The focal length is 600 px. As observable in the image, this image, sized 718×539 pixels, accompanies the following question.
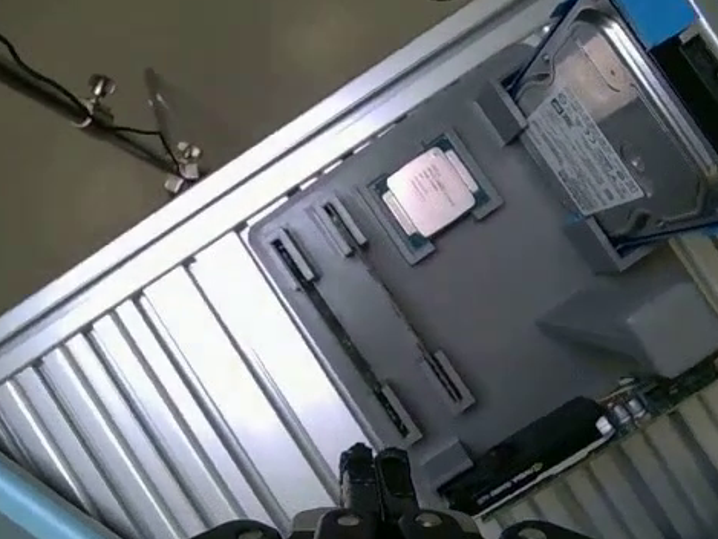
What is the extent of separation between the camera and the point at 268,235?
33.9cm

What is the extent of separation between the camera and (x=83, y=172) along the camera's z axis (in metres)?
1.22

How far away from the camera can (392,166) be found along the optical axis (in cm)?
36.0

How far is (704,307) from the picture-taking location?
22.6cm

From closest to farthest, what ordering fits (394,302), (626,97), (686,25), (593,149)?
(686,25) → (626,97) → (593,149) → (394,302)

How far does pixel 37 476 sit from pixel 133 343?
10.6 centimetres

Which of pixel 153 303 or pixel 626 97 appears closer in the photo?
pixel 626 97

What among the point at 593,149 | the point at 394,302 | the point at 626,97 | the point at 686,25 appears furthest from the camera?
the point at 394,302

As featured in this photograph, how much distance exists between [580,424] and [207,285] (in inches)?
8.95

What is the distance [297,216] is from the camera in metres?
0.36

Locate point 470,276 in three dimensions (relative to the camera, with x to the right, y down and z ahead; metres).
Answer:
(0.066, 0.004, 0.361)

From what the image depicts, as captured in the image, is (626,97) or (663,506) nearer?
(626,97)

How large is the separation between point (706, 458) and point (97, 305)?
38.3 cm

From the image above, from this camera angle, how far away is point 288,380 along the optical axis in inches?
14.48

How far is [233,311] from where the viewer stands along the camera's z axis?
37.1 cm

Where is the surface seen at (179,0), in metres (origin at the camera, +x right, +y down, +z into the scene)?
(-0.364, -0.544, 1.225)

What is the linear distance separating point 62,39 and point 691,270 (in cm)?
126.9

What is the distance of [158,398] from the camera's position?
368 mm

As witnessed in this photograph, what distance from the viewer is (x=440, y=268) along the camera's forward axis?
14.24 inches

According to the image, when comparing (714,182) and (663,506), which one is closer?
(714,182)

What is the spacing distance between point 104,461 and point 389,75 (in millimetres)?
300

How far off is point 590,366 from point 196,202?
0.840 ft

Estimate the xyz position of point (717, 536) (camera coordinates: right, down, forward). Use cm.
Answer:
(21.3, 15.9, 36.0)
